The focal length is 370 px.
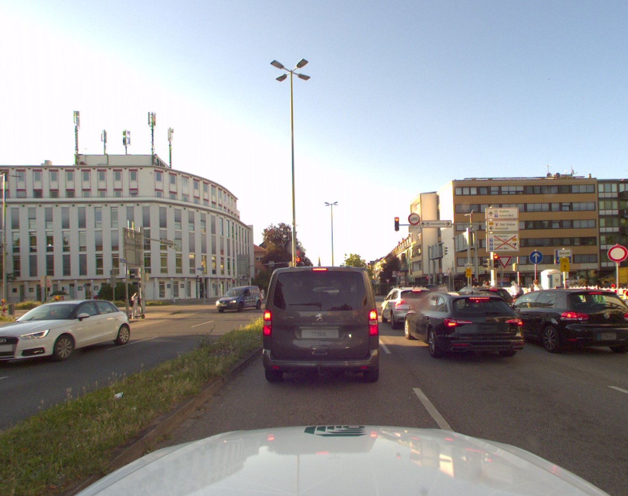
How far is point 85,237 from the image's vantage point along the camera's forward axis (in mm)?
58730

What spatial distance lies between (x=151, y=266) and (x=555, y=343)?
59.1 metres

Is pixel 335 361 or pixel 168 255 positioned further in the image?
pixel 168 255

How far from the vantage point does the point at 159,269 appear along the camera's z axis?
58928 mm

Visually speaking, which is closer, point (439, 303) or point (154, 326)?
point (439, 303)

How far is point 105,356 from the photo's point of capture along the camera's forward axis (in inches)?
358

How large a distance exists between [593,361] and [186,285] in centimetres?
6093

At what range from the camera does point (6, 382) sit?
6715mm

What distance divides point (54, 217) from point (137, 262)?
40842 millimetres

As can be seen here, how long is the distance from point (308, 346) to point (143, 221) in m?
60.3

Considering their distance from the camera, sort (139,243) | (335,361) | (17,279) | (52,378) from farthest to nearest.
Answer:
(17,279), (139,243), (52,378), (335,361)

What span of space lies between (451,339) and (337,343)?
2.85 metres

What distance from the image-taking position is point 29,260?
5790 centimetres

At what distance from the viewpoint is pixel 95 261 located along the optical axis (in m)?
58.6

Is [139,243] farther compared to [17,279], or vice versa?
[17,279]

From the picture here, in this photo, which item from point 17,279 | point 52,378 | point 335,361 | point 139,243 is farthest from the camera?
point 17,279

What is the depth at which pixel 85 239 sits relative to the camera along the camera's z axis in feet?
193

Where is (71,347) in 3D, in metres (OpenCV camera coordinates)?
(-5.84, 2.42, 9.03)

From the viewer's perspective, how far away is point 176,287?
62078mm

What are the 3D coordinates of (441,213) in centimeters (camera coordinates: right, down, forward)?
(2240, -571, 6477)

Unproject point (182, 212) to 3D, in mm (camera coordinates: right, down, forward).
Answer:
(-21464, -5541, 62655)

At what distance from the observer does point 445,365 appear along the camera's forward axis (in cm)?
685

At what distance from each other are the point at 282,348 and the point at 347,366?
3.34 ft
